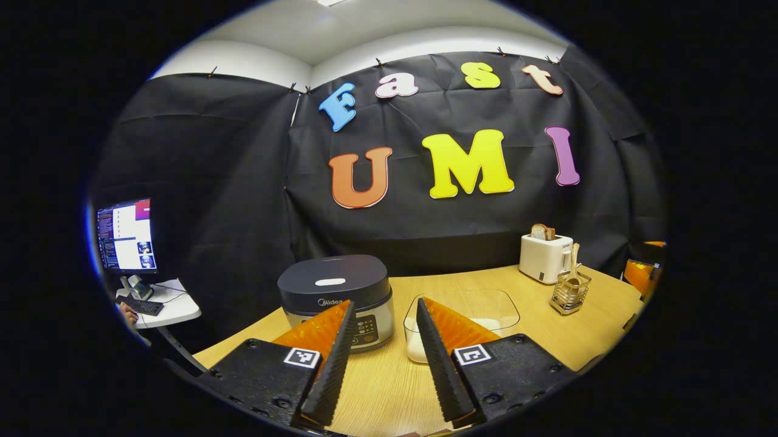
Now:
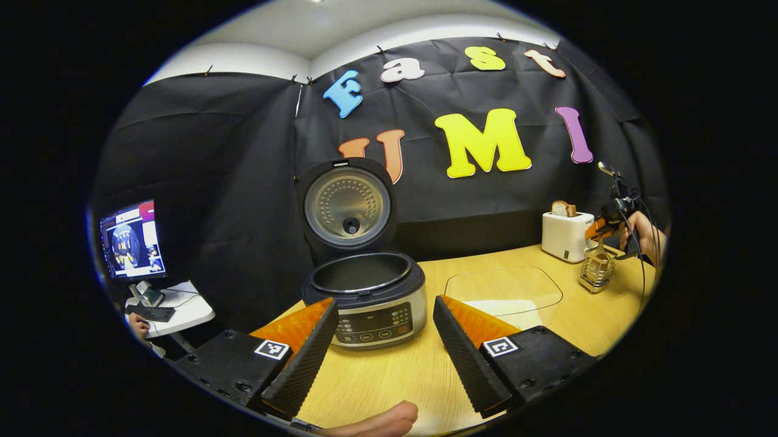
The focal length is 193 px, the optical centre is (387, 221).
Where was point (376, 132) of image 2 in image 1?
[365, 149]
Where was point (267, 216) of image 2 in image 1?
[256, 223]
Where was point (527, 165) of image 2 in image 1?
[510, 188]
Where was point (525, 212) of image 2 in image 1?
[504, 234]
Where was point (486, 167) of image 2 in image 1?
[468, 189]
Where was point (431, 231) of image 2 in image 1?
[410, 248]
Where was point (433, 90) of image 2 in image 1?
[424, 108]
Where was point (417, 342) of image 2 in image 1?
[385, 350]
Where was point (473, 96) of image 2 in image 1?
[463, 115]
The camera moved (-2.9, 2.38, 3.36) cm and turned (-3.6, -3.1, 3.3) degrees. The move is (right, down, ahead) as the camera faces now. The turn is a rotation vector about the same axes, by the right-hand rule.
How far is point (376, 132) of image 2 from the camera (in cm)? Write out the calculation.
Match in image 1: (365, 149)
Lens distortion: too large to triangulate
Depth by eye ≈ 78.9 cm
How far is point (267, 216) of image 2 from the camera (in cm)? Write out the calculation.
Match in image 1: (256, 223)
Lens distortion: too large to triangulate
Depth by eye ≈ 79.4 cm
